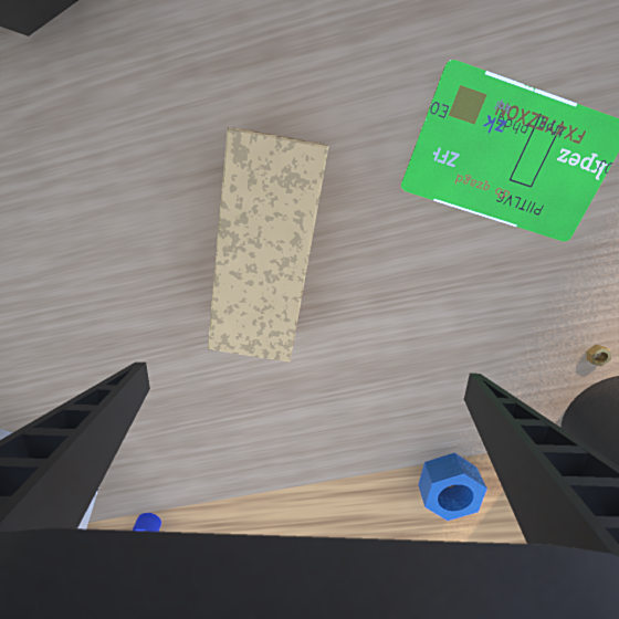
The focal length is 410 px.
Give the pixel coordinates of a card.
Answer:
(511, 151)

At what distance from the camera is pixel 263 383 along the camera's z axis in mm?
228

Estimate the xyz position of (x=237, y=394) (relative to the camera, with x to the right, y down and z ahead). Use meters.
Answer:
(-0.041, 0.047, 0.231)

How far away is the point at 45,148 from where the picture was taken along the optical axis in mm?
182

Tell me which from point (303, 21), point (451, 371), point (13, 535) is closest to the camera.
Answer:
point (13, 535)

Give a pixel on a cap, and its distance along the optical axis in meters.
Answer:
(147, 522), 0.262 meters

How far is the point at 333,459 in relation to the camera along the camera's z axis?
0.817 feet

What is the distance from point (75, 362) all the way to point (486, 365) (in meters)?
0.223

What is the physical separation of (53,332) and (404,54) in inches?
8.39

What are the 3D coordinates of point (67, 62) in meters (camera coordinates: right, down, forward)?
(-0.099, -0.101, 0.169)

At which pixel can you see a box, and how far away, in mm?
(263, 241), 167 mm

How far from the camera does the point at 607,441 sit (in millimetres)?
199

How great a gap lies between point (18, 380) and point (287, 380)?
5.87 inches

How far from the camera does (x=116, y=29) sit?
164mm

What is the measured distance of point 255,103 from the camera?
0.572 feet

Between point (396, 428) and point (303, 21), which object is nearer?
point (303, 21)

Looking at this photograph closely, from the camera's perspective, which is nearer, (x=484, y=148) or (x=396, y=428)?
(x=484, y=148)

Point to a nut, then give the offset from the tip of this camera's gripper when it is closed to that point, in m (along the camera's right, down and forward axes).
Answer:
(453,495), offset (0.089, 0.091, 0.119)

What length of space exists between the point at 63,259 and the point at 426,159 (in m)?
0.177

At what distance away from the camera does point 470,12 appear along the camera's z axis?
162mm

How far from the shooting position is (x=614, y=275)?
20.3cm
